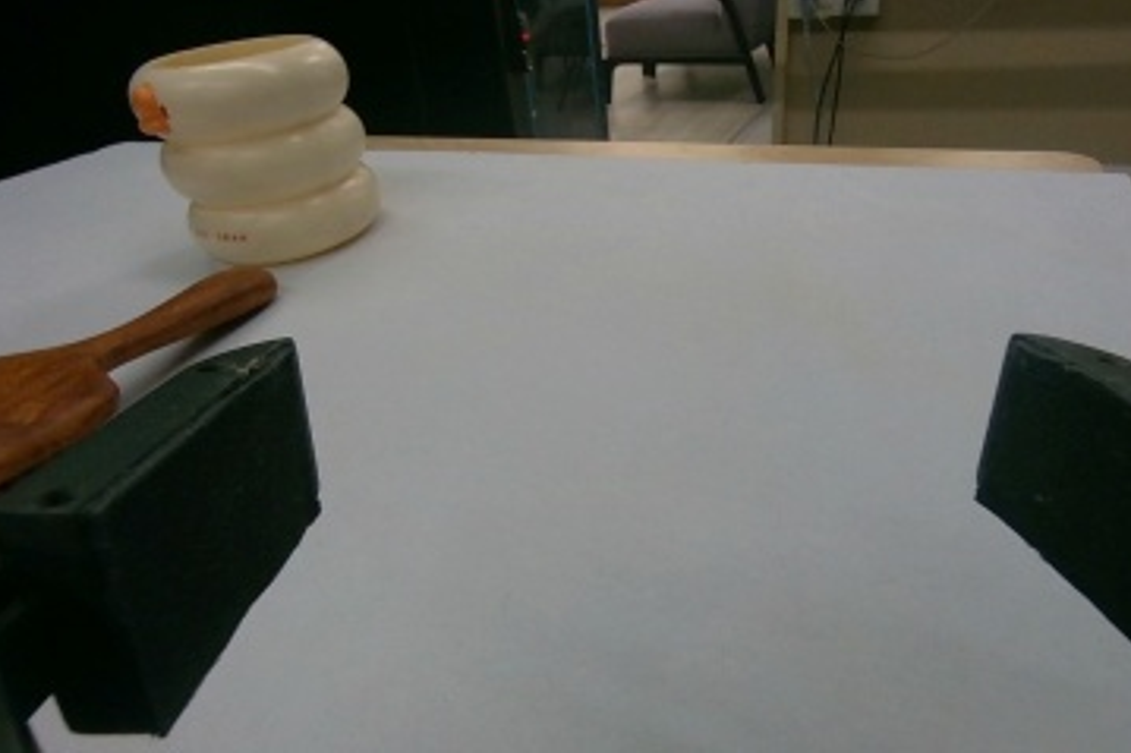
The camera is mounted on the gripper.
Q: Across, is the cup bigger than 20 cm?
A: No
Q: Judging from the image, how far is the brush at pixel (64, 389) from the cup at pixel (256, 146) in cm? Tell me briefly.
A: I get 16 cm.
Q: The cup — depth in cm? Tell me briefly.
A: Estimated at 33 cm.
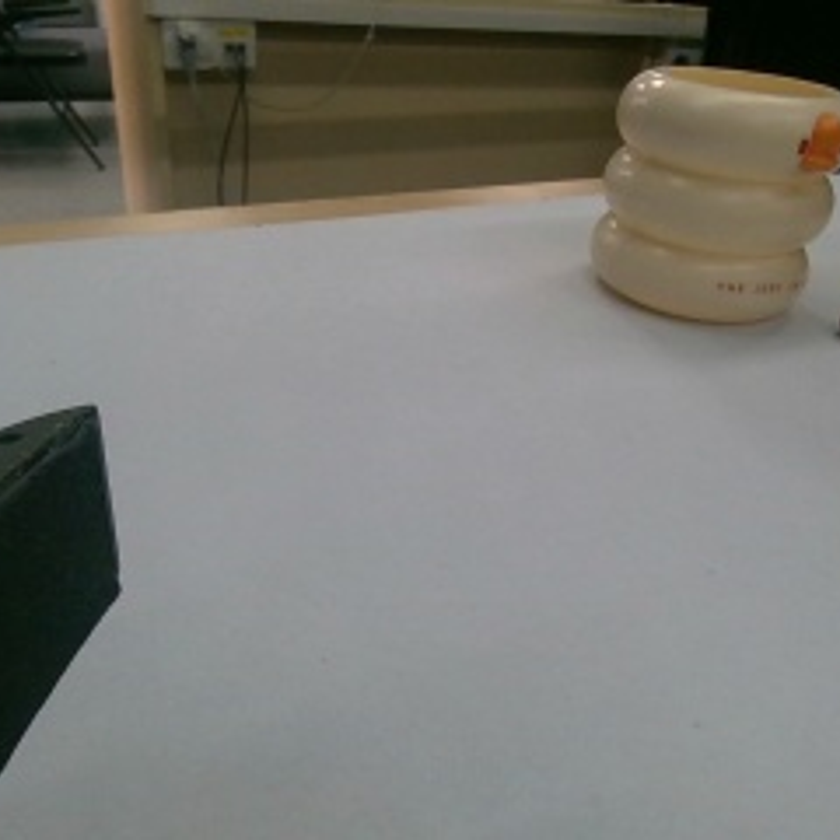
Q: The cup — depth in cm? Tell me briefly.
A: Estimated at 32 cm.
